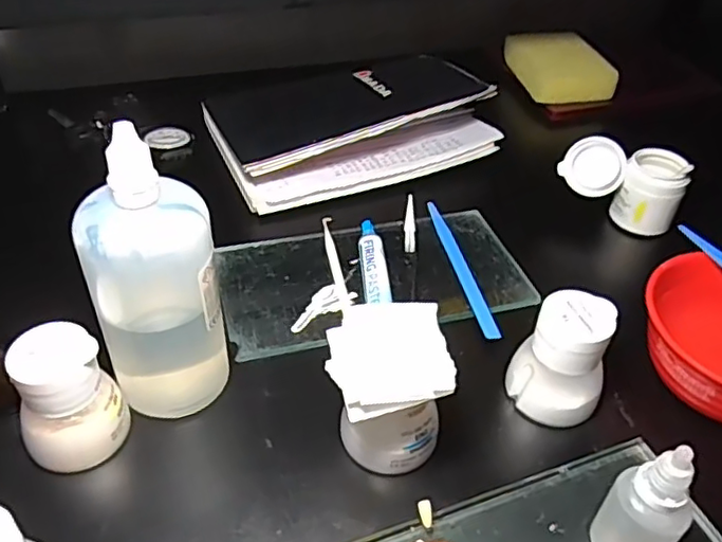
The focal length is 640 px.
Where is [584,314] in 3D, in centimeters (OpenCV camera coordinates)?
(11.4, 2.2, 33.0)

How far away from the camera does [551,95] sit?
60.5cm

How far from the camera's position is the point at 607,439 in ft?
1.15

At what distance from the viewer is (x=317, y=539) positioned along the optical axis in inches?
11.90

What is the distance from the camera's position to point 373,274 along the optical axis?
408 mm

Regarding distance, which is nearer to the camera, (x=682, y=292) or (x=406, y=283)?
(x=682, y=292)

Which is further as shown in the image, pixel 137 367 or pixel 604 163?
pixel 604 163

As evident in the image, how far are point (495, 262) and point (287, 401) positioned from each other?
18.1 centimetres

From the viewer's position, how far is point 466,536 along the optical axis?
0.30m

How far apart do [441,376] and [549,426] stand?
3.81 inches

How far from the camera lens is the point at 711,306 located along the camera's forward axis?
15.03 inches

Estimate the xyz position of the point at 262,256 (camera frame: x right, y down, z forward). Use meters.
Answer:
(-0.068, -0.010, 0.442)

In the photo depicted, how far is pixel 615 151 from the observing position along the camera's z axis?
1.536 feet

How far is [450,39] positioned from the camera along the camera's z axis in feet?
2.31

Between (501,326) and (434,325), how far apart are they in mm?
98

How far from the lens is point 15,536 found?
0.768 feet

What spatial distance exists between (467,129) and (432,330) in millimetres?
286

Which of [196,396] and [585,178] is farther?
[585,178]

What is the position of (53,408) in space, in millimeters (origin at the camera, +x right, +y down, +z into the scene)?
(-142, 63, 296)

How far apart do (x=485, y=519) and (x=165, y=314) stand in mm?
201

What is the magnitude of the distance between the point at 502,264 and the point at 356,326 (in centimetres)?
17.3

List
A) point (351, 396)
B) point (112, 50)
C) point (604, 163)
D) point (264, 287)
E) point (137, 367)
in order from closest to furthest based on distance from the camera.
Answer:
point (351, 396), point (137, 367), point (264, 287), point (604, 163), point (112, 50)

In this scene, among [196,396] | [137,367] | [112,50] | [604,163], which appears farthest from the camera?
[112,50]
